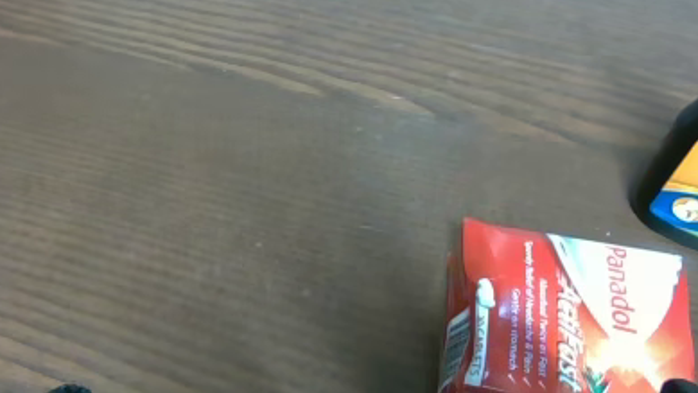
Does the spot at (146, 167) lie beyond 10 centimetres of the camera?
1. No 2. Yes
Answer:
2. Yes
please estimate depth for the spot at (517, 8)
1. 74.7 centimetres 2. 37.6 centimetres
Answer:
2. 37.6 centimetres
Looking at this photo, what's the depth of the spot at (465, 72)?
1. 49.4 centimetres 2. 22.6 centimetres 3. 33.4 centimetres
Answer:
3. 33.4 centimetres
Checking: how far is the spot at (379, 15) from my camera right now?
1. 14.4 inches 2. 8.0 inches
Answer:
1. 14.4 inches
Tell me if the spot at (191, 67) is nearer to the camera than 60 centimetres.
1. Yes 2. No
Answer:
1. Yes
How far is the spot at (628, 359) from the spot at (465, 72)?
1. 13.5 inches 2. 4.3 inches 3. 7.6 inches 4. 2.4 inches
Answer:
3. 7.6 inches
